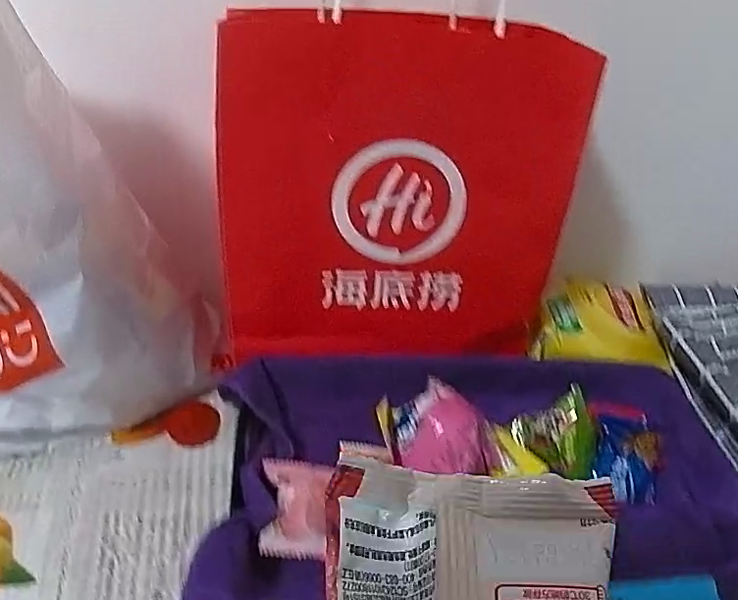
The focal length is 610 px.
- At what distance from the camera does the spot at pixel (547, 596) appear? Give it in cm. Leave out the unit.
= 9.1
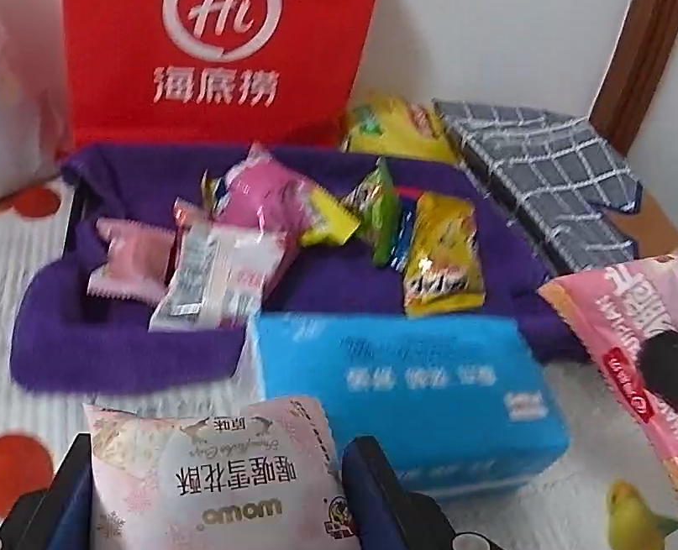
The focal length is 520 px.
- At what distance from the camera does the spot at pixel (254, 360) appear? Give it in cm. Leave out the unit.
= 22.2
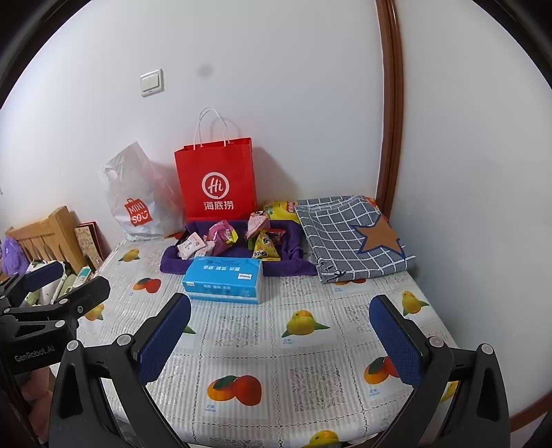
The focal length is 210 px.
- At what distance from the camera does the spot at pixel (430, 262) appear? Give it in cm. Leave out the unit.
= 49.9
